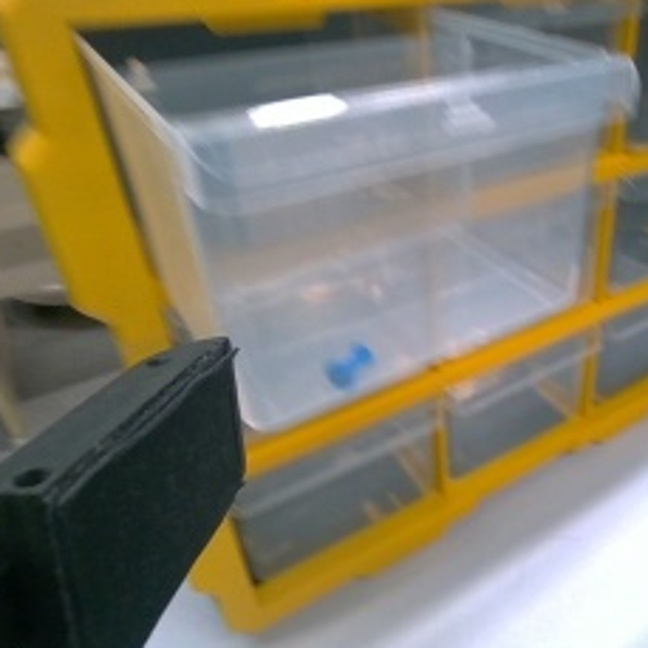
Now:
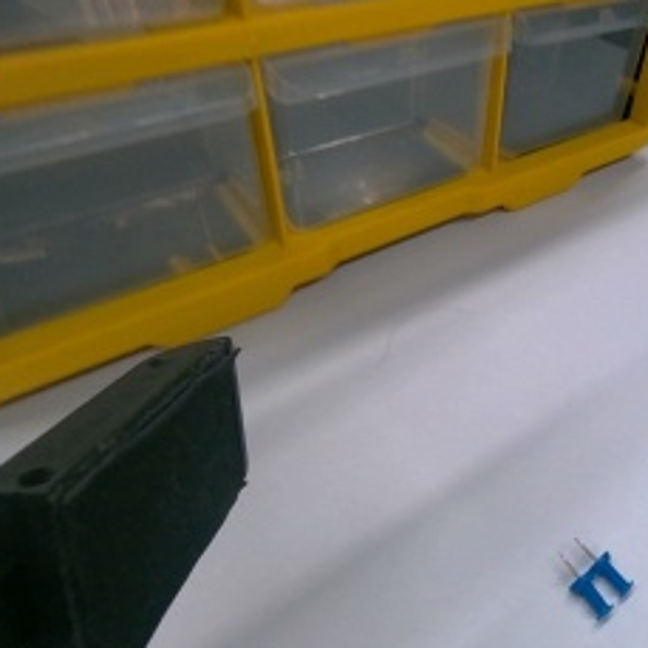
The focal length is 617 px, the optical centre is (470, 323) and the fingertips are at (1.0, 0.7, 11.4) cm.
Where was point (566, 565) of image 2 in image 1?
out of view
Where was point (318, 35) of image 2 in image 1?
[480, 370]
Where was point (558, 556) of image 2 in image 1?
out of view
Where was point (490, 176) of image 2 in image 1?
[586, 421]
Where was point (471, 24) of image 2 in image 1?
[573, 335]
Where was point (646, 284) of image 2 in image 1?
out of view
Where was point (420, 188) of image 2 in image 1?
[535, 435]
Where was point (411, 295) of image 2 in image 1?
[534, 525]
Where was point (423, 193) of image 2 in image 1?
[537, 440]
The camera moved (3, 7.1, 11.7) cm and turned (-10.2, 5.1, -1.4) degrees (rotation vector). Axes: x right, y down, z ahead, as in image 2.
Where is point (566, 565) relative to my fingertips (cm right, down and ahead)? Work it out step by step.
Same point in image 1: out of view, so can't triangulate
Estimated depth ≈ 20.1 cm
Right of the camera = (x − centre x) × depth / focal length = (566 − 470) × 20.1 / 617 = 3.1 cm
Down from the camera = (y − centre y) × depth / focal length = (565 − 323) × 20.1 / 617 = 7.9 cm
From the fingertips = (right, down, depth) − fingertips = (3.1, 7.9, 20.1) − (1.0, 0.7, 11.4) = (2.1, 7.2, 8.7) cm
Would the fingertips close on that exact spot? no
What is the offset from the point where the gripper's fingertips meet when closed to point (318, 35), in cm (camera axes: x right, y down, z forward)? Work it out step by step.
Same point in image 1: (480, 370)
Lens distortion: small
Corrected for the turn = (480, 370) rotated by (10.2, -5.1, 1.4) degrees = (425, 259)
Disparity in y = 259 − 35 = 224 px
Pixels from centre = 259 − 323 = -64 px
Depth = (focal length × move down − pixels from centre × move ahead) / disparity = (617 × 7.1 − (-64) × 11.7) / 224 = (4380.7 − (-748.8)) / 224 = 5129.5 / 224 = 22.9 cm
Right of the camera = (x − centre x) × depth / focal length = (318 − 470) × 22.9 / 617 = -5.6 cm
Down from the camera = (y − centre y) × depth / focal length = (35 − 323) × 22.9 / 617 = -10.7 cm
From the fingertips = (right, down, depth) − fingertips = (-5.6, -10.7, 22.9) − (1.0, 0.7, 11.4) = (-6.6, -11.4, 11.5) cm
Would the fingertips close on that exact spot? no
